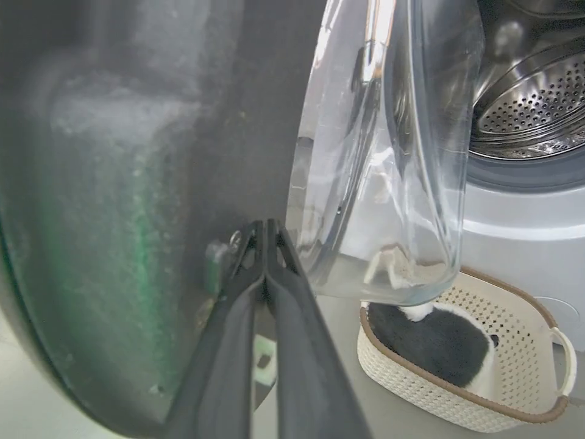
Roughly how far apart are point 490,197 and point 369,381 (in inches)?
15.13

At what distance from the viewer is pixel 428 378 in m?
0.420

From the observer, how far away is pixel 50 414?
1.581 feet

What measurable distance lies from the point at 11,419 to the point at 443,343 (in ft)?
2.461

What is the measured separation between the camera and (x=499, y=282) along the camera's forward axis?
1.806 feet

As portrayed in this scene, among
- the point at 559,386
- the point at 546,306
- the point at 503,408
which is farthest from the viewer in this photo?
the point at 546,306

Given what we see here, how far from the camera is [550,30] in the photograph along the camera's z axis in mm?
588

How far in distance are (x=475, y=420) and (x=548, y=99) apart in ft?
2.132

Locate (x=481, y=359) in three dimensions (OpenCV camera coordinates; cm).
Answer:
(29.6, 22.0, 48.0)

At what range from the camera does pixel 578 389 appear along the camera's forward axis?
557mm

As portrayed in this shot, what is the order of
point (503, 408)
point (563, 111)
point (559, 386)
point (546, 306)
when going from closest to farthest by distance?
1. point (503, 408)
2. point (559, 386)
3. point (546, 306)
4. point (563, 111)

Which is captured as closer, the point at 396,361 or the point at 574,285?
the point at 396,361

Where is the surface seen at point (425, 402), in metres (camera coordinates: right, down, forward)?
(0.207, 0.287, 0.477)

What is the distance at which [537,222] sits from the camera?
488mm

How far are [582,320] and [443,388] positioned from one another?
1.133ft

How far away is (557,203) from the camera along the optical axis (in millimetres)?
461

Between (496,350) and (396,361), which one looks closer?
(396,361)

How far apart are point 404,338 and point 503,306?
19.7 cm

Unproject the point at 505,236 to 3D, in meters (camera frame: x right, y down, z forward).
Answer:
(0.352, 0.029, 0.508)

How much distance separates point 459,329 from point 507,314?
12.6cm

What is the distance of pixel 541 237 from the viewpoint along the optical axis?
486 millimetres

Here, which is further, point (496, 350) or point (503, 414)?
point (496, 350)

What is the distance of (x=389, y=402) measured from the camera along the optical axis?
53.2 cm
